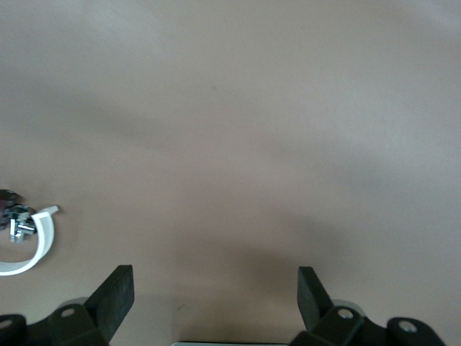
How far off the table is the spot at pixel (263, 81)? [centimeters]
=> 0.0
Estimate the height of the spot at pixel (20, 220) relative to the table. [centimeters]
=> 1.6
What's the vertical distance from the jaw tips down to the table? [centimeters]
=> 26.8
